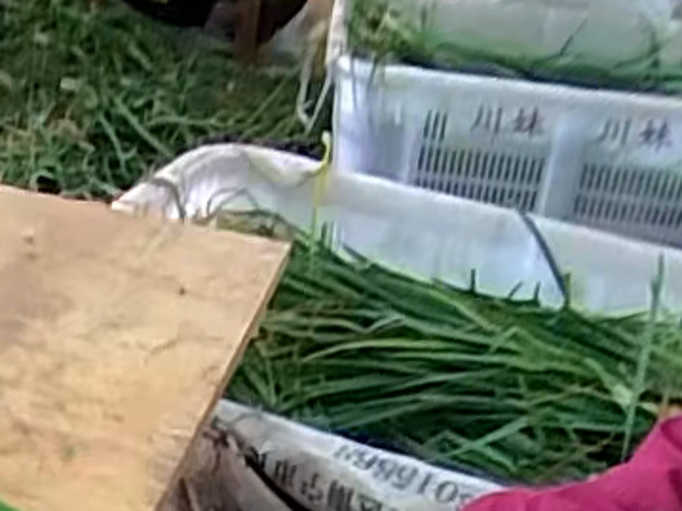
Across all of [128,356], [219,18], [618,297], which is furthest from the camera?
[219,18]

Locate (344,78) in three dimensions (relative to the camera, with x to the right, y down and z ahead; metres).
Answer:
(0.004, -0.214, 1.334)

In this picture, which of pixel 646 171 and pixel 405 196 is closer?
pixel 405 196

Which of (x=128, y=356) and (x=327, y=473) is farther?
(x=327, y=473)

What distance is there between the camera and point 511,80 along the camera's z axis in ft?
4.354

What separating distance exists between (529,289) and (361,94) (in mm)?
409

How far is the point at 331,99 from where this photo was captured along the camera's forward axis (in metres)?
1.366

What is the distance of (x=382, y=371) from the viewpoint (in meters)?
0.924

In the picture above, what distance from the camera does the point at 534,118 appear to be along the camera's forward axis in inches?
53.88

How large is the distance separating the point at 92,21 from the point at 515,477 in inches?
49.00

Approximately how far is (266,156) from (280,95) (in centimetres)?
69.5

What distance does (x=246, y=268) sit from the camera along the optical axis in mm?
601

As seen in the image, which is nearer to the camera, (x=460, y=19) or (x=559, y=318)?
(x=559, y=318)

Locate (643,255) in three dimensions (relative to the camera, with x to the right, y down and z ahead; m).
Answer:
(0.277, 0.000, 1.033)

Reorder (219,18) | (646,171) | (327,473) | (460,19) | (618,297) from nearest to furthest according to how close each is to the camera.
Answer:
1. (327,473)
2. (618,297)
3. (646,171)
4. (460,19)
5. (219,18)

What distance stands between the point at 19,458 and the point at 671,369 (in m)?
0.691

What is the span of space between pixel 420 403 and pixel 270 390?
134 millimetres

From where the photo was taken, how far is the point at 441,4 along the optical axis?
1604mm

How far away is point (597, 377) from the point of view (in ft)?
2.975

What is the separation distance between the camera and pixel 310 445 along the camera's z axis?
2.306 feet

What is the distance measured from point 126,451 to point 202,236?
196 millimetres

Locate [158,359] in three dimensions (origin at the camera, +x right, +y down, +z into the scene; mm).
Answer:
(-86, 49, 512)

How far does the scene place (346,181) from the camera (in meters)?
1.106
